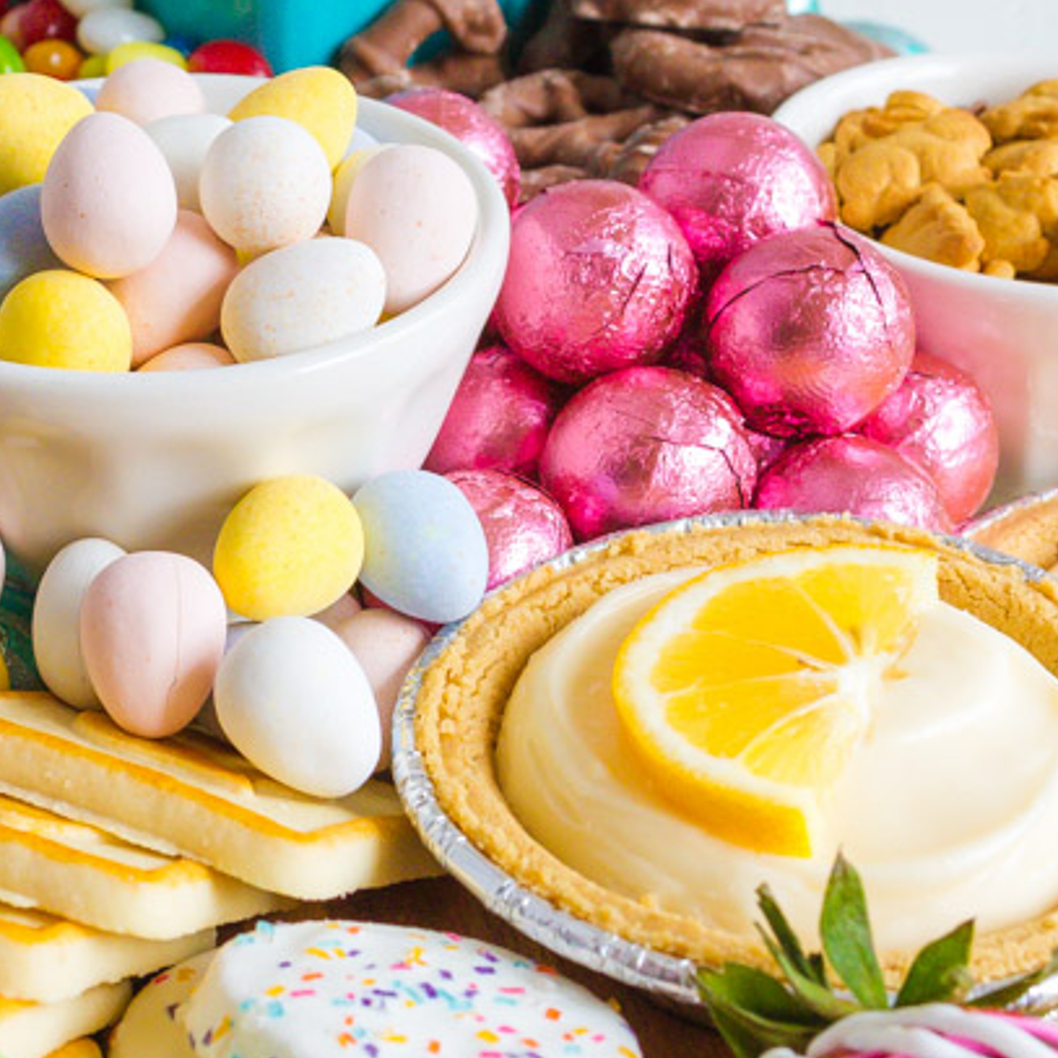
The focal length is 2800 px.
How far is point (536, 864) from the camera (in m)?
0.339
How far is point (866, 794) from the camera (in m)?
0.334
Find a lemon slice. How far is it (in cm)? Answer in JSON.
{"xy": [768, 684], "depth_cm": 33.9}
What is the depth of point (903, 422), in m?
0.414
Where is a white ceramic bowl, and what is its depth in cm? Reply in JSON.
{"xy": [149, 419], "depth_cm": 35.4}
